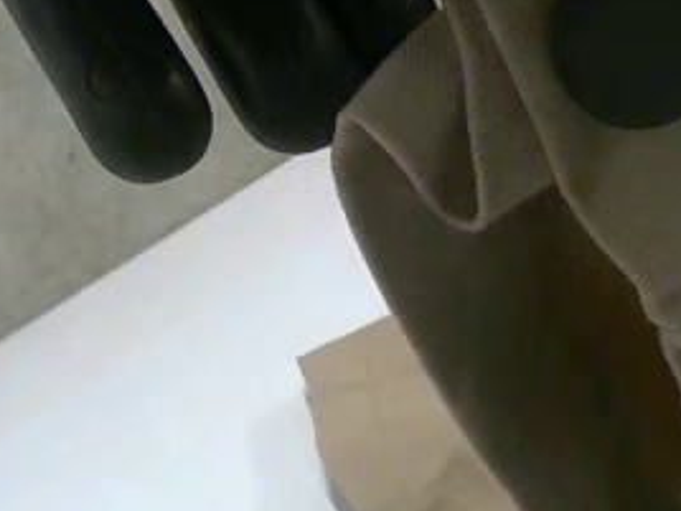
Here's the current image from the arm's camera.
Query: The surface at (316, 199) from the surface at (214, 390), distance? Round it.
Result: roughly 8 in
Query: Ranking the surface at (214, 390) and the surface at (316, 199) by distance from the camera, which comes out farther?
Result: the surface at (316, 199)
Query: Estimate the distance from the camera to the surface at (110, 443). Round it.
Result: roughly 25 in
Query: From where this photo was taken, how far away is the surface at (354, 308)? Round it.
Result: roughly 25 in
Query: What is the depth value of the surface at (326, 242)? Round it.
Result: roughly 29 in
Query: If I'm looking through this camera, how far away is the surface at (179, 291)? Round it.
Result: roughly 30 in
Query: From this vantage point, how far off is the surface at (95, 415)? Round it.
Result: roughly 26 in
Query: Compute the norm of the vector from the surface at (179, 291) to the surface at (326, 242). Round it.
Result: roughly 5 in
